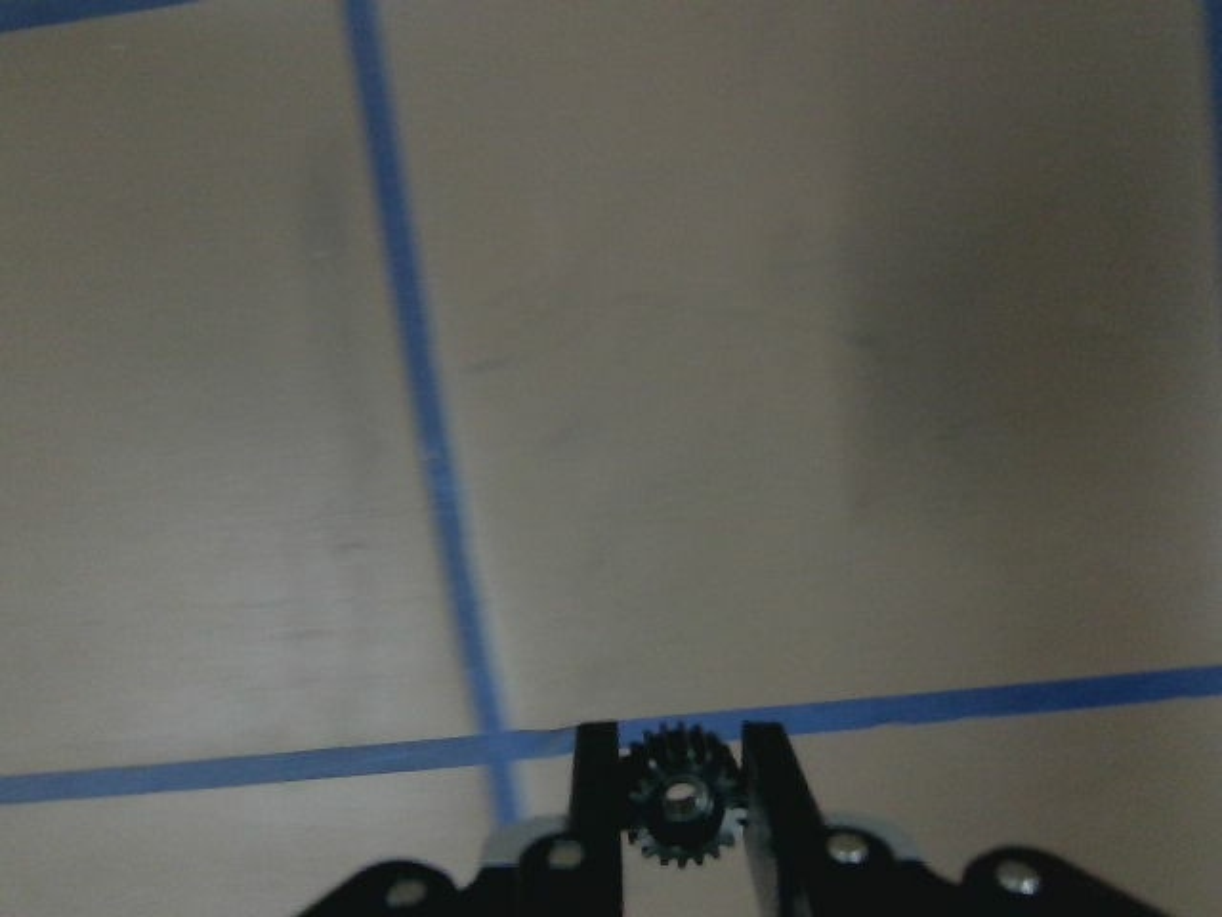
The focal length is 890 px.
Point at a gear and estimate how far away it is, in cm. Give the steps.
Location: (680, 774)
Endpoints: (677, 729), (690, 860)
Span in the image = sqrt((690 - 677)^2 + (860 - 729)^2) = 132 px
Actual span: about 2.1 cm
Depth = focal length * actual span / span in the image = 890 * 2.1 / 132 = 14.2 cm
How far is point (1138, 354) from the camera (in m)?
0.263
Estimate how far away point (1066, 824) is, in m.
0.283
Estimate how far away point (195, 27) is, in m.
0.262
